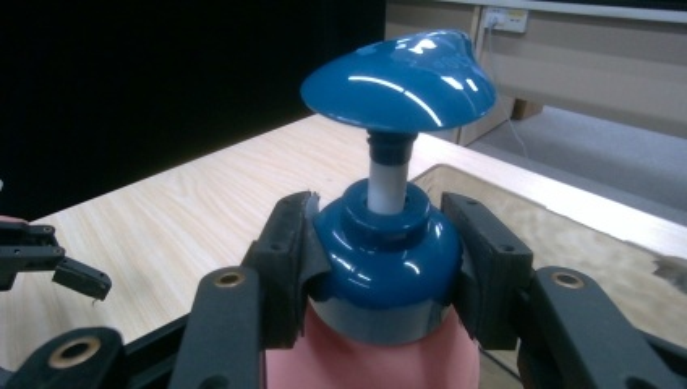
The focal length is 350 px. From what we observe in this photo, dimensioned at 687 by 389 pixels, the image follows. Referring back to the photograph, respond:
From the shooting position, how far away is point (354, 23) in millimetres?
1379

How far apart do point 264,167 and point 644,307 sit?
1.425 feet

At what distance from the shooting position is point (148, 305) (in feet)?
1.033

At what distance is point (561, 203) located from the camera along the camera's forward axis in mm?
420

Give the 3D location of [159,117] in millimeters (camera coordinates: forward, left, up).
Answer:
(969, 507, 212)

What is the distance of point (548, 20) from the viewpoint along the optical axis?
4.487 feet

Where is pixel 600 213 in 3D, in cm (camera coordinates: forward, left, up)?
(40.3, -29.6, -2.2)

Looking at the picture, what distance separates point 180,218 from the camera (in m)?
0.416

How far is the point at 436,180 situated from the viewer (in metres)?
0.350

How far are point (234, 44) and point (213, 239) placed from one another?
35.79 inches

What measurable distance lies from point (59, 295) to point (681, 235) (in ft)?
2.045

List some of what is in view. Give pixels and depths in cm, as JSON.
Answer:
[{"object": "tray", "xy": [585, 243], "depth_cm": 27.8}]

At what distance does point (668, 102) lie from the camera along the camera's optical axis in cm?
121.4

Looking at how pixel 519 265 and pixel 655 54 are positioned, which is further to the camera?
pixel 655 54

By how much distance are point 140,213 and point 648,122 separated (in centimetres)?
162.8

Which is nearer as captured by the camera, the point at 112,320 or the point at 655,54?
the point at 112,320

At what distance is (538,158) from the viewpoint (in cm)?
181.4

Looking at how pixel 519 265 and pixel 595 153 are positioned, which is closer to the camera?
pixel 519 265
